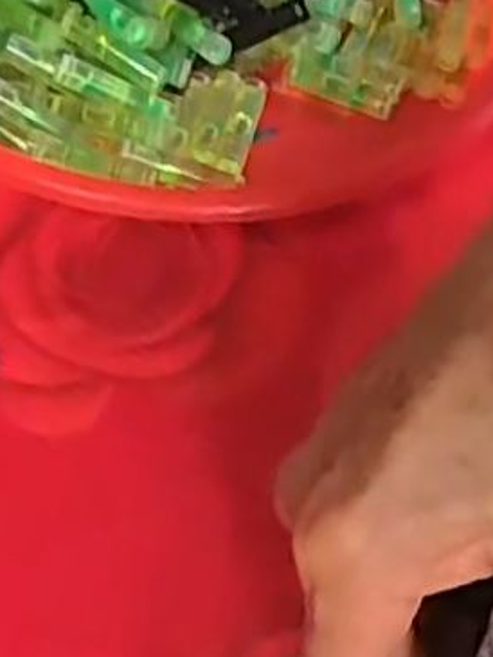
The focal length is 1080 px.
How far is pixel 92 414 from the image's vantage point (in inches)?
12.52

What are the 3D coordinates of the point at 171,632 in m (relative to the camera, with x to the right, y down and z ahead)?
(-0.019, 0.079, 0.285)

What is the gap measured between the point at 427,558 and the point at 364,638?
22 millimetres

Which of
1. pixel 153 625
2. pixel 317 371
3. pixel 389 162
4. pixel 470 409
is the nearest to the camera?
pixel 470 409

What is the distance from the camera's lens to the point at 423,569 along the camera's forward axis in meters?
0.198

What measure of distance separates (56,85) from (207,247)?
0.071 metres

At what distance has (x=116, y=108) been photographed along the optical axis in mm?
348

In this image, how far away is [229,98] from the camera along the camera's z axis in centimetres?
36.8

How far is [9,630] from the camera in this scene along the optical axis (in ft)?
0.934

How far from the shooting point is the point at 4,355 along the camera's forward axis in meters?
0.327

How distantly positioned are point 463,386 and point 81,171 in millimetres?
173

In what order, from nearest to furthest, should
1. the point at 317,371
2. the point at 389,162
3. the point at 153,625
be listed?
the point at 153,625 → the point at 317,371 → the point at 389,162

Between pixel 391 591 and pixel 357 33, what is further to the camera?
pixel 357 33

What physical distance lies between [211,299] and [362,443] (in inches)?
5.36

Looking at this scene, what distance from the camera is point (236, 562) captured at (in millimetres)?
294

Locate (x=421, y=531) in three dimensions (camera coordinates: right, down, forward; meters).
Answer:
(0.032, 0.037, 0.196)

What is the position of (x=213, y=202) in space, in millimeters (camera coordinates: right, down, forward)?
(-10, -38, 323)

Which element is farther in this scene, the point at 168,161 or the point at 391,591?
the point at 168,161

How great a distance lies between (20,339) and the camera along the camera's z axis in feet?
1.083

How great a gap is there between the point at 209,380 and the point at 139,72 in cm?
10.6

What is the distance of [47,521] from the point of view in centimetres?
30.0

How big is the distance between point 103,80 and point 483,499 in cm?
20.7
